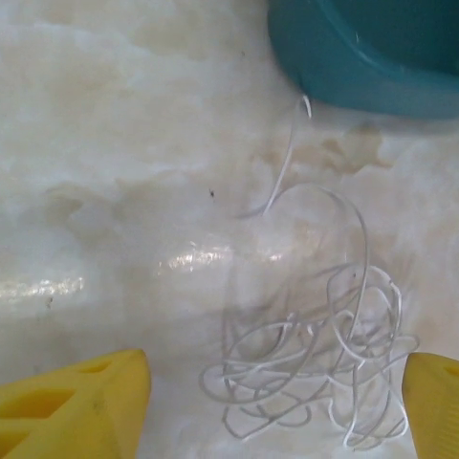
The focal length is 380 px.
sideways offset the teal bin at (349, 67) vs gripper
=> 1 inch right.
Along the tool's pointing axis, how far past the tip is the teal bin at (349, 67)?
=> 4 inches.
